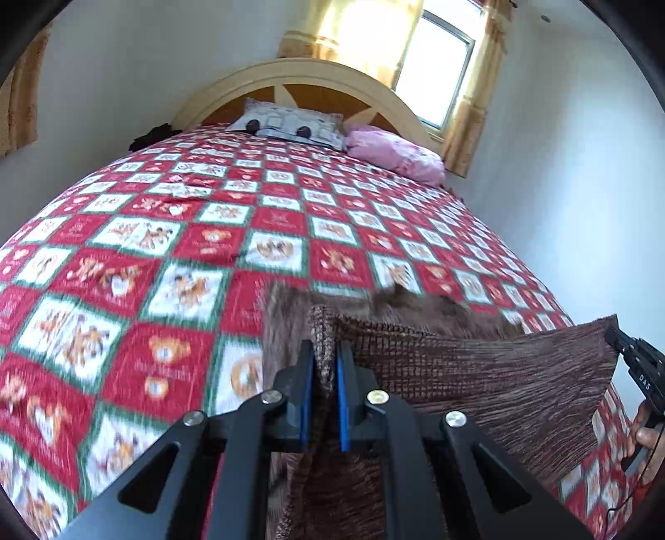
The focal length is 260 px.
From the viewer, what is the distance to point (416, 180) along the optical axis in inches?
47.34

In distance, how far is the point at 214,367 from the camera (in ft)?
0.638

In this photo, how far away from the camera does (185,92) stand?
108.5cm

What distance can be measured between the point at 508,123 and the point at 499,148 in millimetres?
256

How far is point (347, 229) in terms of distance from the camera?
457 mm

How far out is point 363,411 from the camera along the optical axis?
73mm

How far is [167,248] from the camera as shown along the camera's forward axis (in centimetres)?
28.8

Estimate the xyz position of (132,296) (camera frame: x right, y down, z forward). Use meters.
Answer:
(-0.208, 0.015, 0.218)

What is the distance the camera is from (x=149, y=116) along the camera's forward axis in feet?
3.645

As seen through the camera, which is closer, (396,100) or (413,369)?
(413,369)

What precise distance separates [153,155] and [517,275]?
46.43 inches

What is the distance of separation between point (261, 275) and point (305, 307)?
0.264 ft

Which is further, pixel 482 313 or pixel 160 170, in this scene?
pixel 160 170

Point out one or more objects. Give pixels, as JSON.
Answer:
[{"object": "brown knit sweater", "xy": [478, 374]}]

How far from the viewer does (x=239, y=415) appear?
0.214ft

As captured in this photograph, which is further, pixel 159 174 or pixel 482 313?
pixel 159 174

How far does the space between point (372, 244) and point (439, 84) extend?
5.756ft

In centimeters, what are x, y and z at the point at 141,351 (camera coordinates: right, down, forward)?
(-16.4, 6.1, 17.9)
